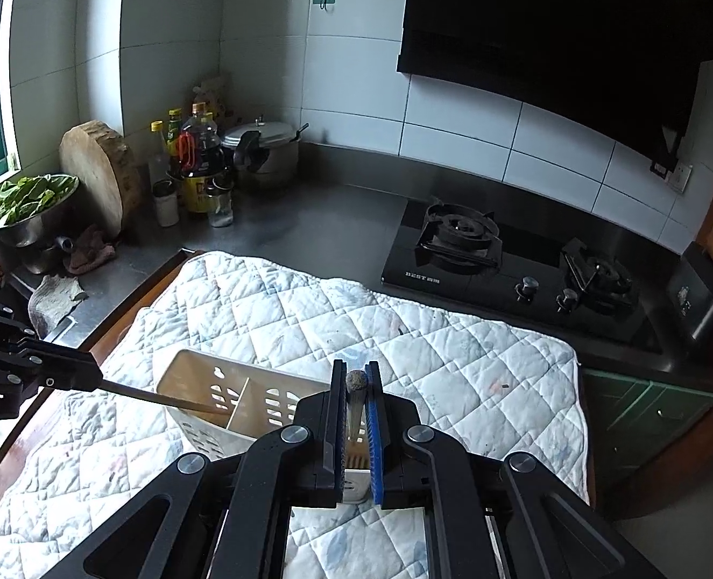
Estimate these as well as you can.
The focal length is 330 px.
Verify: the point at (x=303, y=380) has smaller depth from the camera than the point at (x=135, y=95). yes
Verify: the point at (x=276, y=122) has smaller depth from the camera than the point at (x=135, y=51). no
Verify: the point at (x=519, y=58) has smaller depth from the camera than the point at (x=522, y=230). yes
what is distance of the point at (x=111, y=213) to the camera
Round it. about 58 cm
